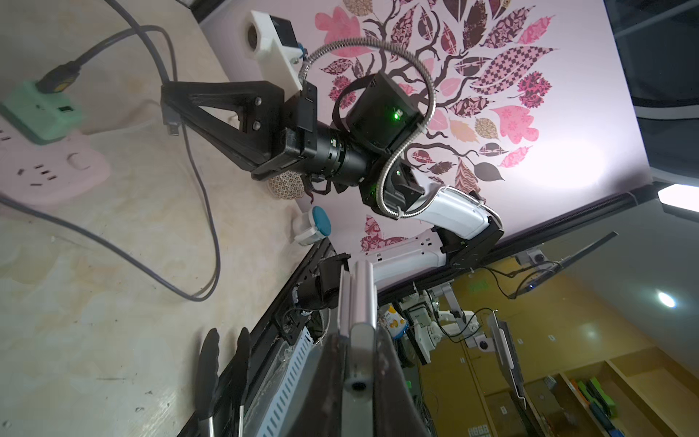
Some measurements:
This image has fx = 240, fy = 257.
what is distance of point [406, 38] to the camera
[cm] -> Its depth is about 68.2 cm.
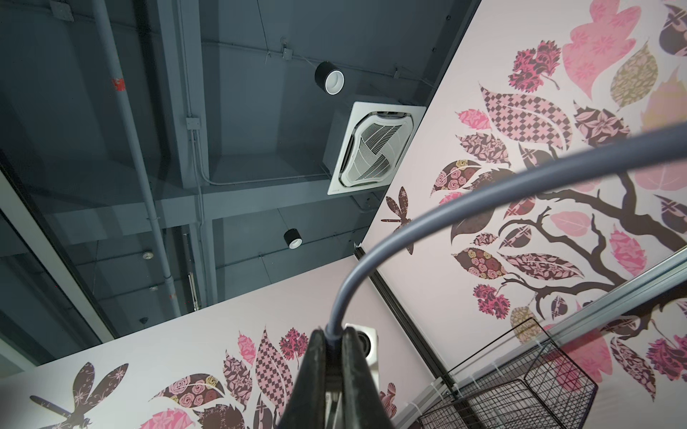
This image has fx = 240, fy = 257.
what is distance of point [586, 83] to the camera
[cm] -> Its depth is about 43.1 cm.
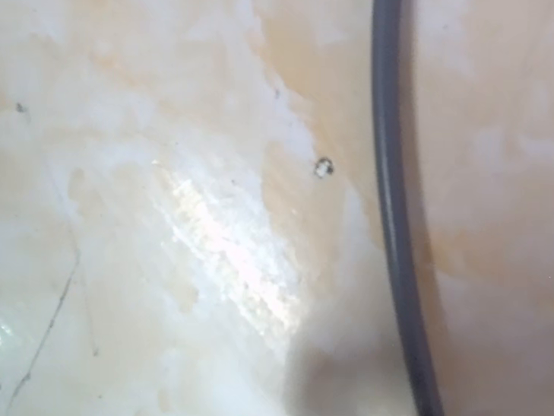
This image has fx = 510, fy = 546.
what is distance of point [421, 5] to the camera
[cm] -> Its depth is about 8.4 cm.
